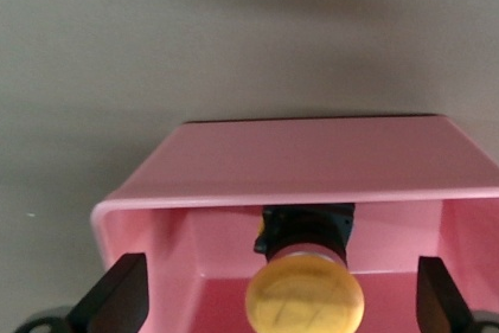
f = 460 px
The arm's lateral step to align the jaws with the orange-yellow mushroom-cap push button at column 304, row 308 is 0.6 centimetres right.
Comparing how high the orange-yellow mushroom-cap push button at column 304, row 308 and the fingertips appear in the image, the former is lower.
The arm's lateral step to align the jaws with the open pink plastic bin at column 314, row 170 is 1.0 centimetres right.
